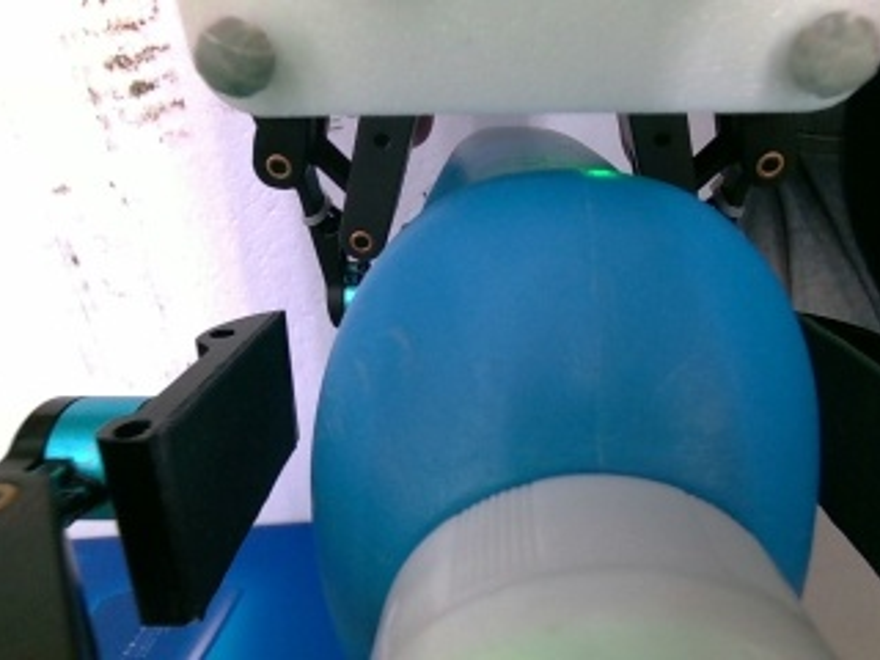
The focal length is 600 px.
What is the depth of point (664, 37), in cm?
6.5
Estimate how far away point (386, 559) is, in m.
0.061
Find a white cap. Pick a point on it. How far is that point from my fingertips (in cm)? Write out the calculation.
Where the fingertips would meet: at (529, 369), depth ≈ 11.4 cm
White cap: at (589, 567), depth ≈ 4.7 cm
Forward = object depth − fingertip depth = 4.7 − 11.4 = -6.7 cm
Right of the fingertips ≈ -0.1 cm
Down from the fingertips ≈ 1.1 cm
Total distance = √(forward² + right² + down²) = √((-6.7)² + (-0.1)² + 1.1²) = 6.8 cm
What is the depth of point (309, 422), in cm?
30.2
